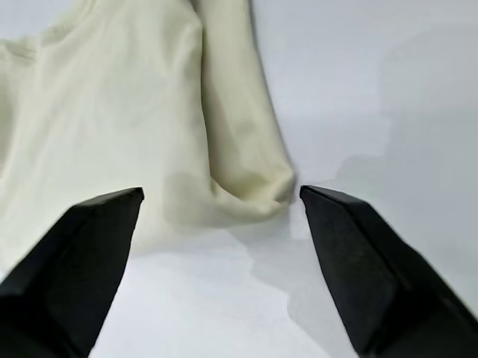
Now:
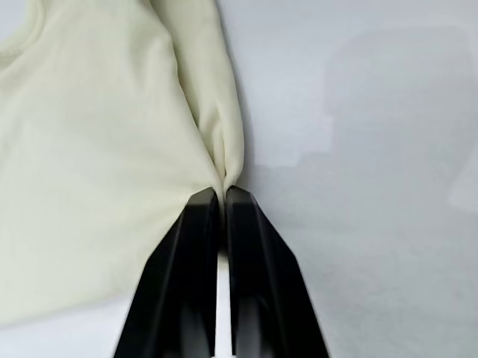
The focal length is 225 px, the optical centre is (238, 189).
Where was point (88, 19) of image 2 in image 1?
out of view
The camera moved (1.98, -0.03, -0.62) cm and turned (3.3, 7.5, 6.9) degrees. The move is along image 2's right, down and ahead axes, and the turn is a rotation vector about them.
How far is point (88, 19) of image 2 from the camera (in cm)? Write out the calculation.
In image 1: out of view, so can't triangulate
Depth ≈ 15.1 cm
